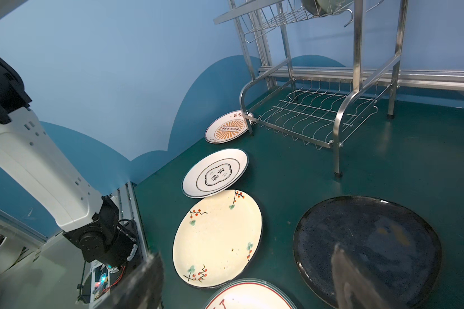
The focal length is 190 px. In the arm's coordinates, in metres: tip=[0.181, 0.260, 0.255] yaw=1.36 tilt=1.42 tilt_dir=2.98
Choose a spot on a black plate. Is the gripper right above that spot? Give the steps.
Black plate: pixel (383, 233)
Where the gripper would land: below the image
Error right in the image ≈ 0.158 m
Error up in the image ≈ 0.117 m
Image right, in the arm's axes = (cos(yaw), sin(yaw)) = (cos(1.36), sin(1.36)) = (0.209, 0.978)
Image up, in the arm's axes = (-sin(yaw), cos(yaw)) = (-0.978, 0.209)
Move = error right × image right + error up × image up = 0.158 × (0.209, 0.978) + 0.117 × (-0.978, 0.209) = (-0.081, 0.179) m
Goal = tip + move = (0.181, 0.260) + (-0.081, 0.179) = (0.100, 0.439) m
Length of the move = √((-0.081)² + 0.179²) = 0.196 m
Lined up (within 0.02 m)? 0.196 ≥ 0.02, so no
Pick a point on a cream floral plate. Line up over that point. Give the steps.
Cream floral plate: pixel (220, 229)
Where the gripper would land: below the image
Error right in the image ≈ -0.126 m
Error up in the image ≈ 0.191 m
Image right, in the arm's axes = (cos(yaw), sin(yaw)) = (cos(1.36), sin(1.36)) = (0.209, 0.978)
Image up, in the arm's axes = (-sin(yaw), cos(yaw)) = (-0.978, 0.209)
Move = error right × image right + error up × image up = -0.126 × (0.209, 0.978) + 0.191 × (-0.978, 0.209) = (-0.213, -0.083) m
Goal = tip + move = (0.181, 0.260) + (-0.213, -0.083) = (-0.032, 0.177) m
Length of the move = √((-0.213)² + (-0.083)²) = 0.229 m
Lined up before moving (within 0.02 m)? 0.229 ≥ 0.02, so no
